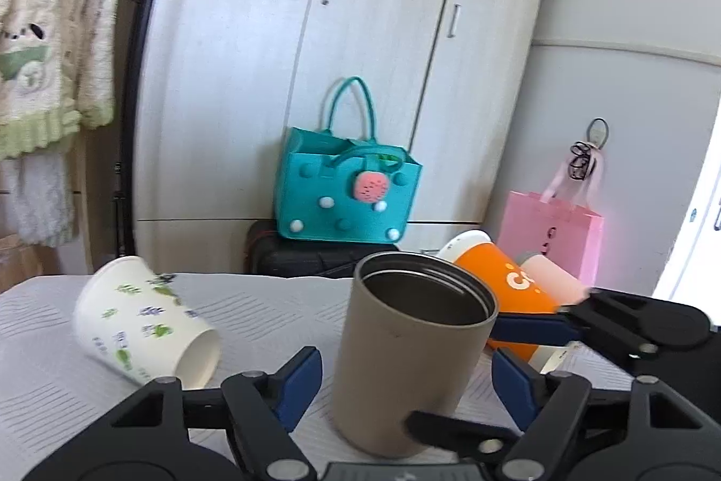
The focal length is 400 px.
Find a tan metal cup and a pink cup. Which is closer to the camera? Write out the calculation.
Tan metal cup: pixel (406, 353), depth ≈ 17.8 cm
Pink cup: pixel (552, 279), depth ≈ 39.5 cm
Compare the depths: 17.8 < 39.5
Closer to the camera: tan metal cup
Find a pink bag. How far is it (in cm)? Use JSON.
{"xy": [552, 229], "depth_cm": 97.9}
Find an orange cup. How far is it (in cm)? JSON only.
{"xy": [505, 279], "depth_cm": 33.3}
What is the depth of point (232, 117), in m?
0.80
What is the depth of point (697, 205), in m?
0.70
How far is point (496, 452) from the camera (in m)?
0.13
